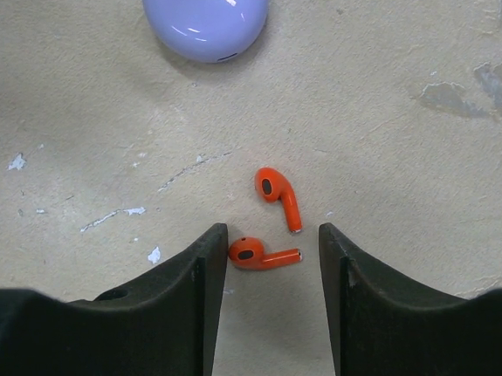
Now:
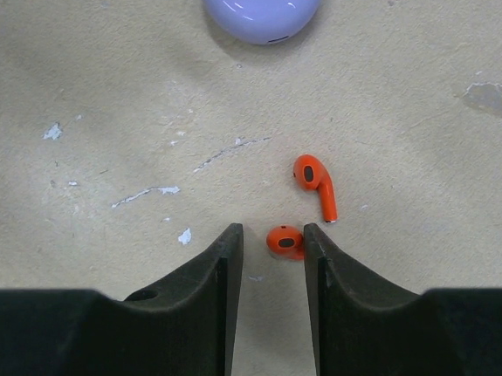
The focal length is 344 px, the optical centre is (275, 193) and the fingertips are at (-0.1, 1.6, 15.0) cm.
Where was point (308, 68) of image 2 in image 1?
[263, 81]
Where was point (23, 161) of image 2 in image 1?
out of view
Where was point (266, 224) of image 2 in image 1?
[234, 237]
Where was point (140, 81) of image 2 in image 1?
[98, 107]
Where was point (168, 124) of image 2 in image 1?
[129, 146]
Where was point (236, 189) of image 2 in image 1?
[200, 206]
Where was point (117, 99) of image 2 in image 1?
[77, 126]
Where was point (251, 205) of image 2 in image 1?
[216, 220]
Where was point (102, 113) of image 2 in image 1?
[64, 141]
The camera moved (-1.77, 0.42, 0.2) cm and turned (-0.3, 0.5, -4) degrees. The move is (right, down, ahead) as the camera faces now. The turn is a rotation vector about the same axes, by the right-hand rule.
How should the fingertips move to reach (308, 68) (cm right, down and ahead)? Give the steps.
In image 1: (263, 81)
Lens distortion: small
Corrected for the turn = (263, 81) rotated by (0.3, -0.5, 4) degrees = (268, 78)
Disparity in x = 268 - 308 = -40 px
Pixels from centre = 268 - 275 = -7 px
Depth = (focal length * move right - pixels from centre * move ahead) / disparity = (344 * (-1.77) - (-7) * 0.2) / (-40) = (-608.88 - (-1.4)) / (-40) = -607.48 / (-40) = 15.2 cm
Right of the camera = (x - centre x) * depth / focal length = (308 - 275) * 15.2 / 344 = 1.5 cm
Down from the camera = (y - centre y) * depth / focal length = (68 - 193) * 15.2 / 344 = -5.5 cm
Offset = (right, down, depth) - fingertips = (1.5, -5.5, 15.2) - (-0.1, 1.6, 15.0) = (1.6, -7.1, 0.2) cm
Is that point where the fingertips would close? no
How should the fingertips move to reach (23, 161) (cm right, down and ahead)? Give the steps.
In image 1: out of view, so can't triangulate
Depth ~ 14.5 cm
Right of the camera ~ -10.8 cm
Down from the camera ~ -1.4 cm
Offset = (right, down, depth) - fingertips = (-10.8, -1.4, 14.5) - (-0.1, 1.6, 15.0) = (-10.7, -3.0, -0.5) cm
Is that point where the fingertips would close? no
